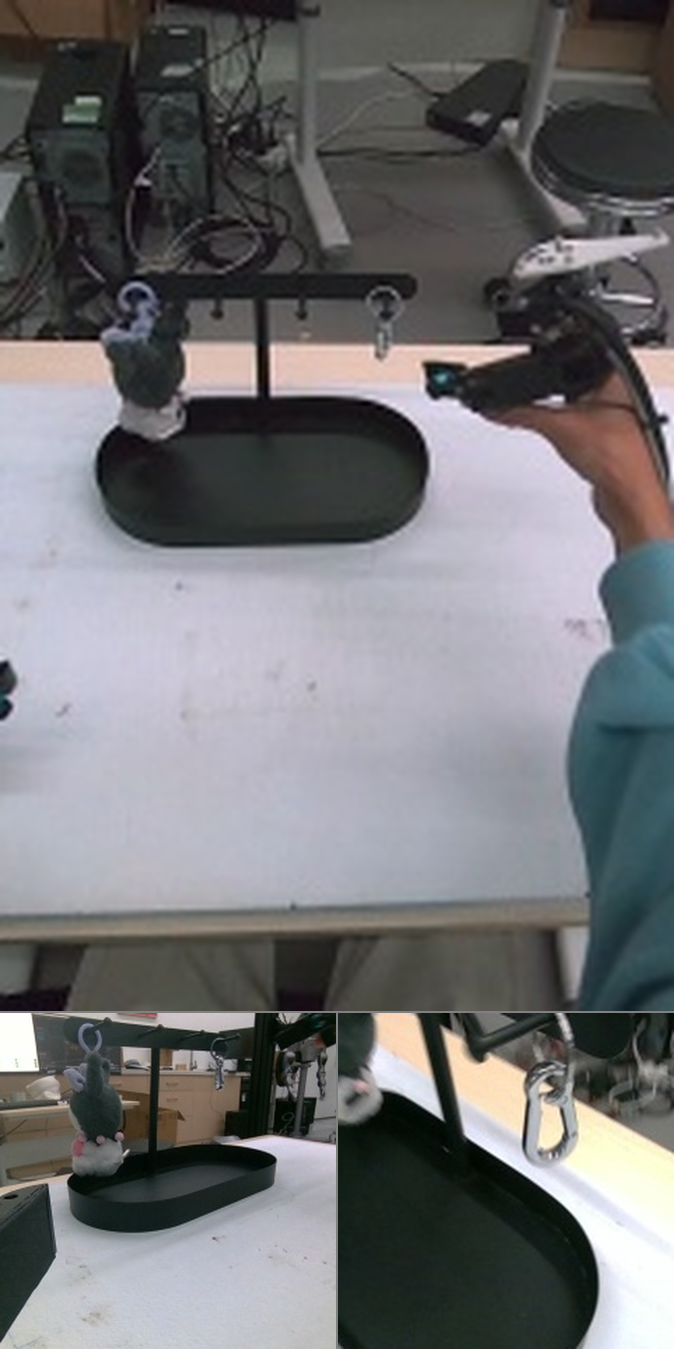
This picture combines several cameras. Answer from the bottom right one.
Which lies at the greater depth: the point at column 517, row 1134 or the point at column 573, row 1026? The point at column 517, row 1134.
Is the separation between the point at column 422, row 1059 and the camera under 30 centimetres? No.
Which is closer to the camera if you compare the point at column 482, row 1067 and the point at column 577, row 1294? The point at column 577, row 1294.
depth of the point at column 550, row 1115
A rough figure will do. 42 centimetres.
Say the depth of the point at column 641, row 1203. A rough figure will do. 35 centimetres.
